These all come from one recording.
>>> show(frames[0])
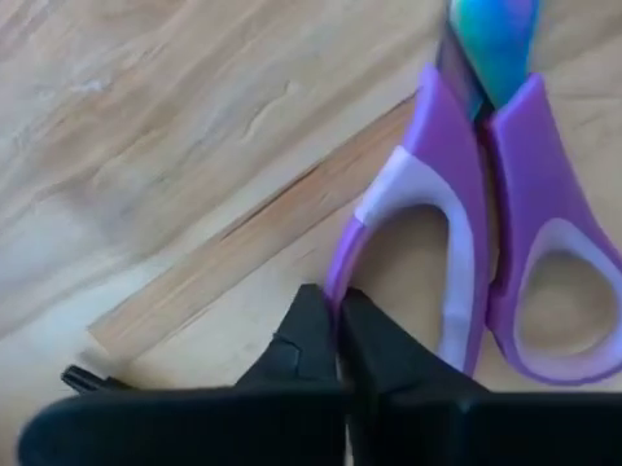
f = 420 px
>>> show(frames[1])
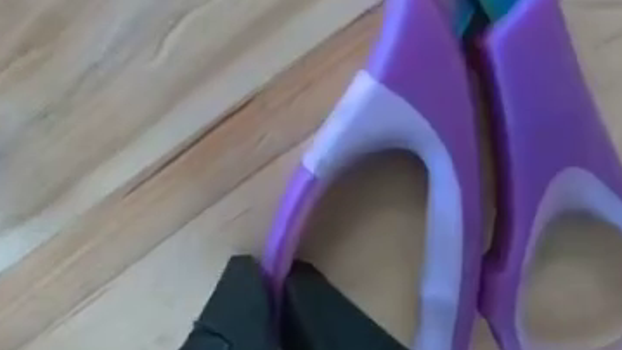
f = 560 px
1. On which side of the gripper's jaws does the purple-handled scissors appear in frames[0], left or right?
right
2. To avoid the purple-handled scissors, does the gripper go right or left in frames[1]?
left
